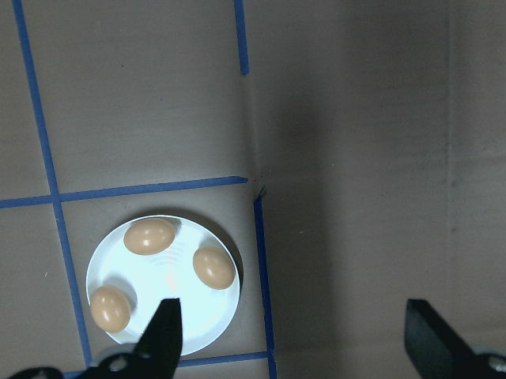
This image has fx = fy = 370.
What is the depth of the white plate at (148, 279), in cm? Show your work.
Physical span ≈ 18.2 cm
Opposite edges: (87, 268), (238, 297)
Span in pixels = √((238 - 87)² + (297 - 268)²) = 154 px
Distance = focal length × physical span / span in pixels = 370 × 18.2 / 154 = 43.7 cm
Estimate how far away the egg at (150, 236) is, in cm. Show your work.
Physical span ≈ 5.7 cm
Opposite edges: (124, 236), (175, 236)
Span in pixels = 175 - 124 = 51 px
Distance = focal length × physical span / span in pixels = 370 × 5.7 / 51 = 41.4 cm
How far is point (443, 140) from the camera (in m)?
0.43
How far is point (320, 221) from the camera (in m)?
0.44
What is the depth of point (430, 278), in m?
0.46
